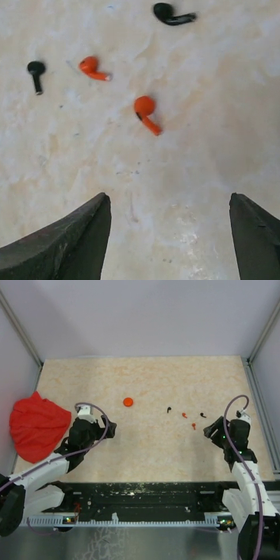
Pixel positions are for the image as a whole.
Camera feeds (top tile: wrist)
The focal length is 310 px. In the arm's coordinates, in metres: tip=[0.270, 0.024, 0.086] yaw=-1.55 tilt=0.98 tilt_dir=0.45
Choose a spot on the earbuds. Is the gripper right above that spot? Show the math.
Earbuds: at (144, 106)
Spot straight below the gripper: (232, 184)
Gap right in the picture ≈ -0.067 m
Gap up in the picture ≈ 0.056 m
Picture right, in the arm's axes = (cos(yaw), sin(yaw)) = (cos(-1.55), sin(-1.55)) = (0.021, -1.000)
Picture up, in the arm's axes = (-sin(yaw), cos(yaw)) = (1.000, 0.021)
Move = gap right · picture right + gap up · picture up = -0.067 · (0.021, -1.000) + 0.056 · (1.000, 0.021) = (0.055, 0.068) m
Target = tip + move = (0.270, 0.024) + (0.055, 0.068) = (0.325, 0.092) m
Distance to move = √(0.055² + 0.068²) = 0.087 m
Lined up (within 0.02 m)? 0.087 ≥ 0.02, so no
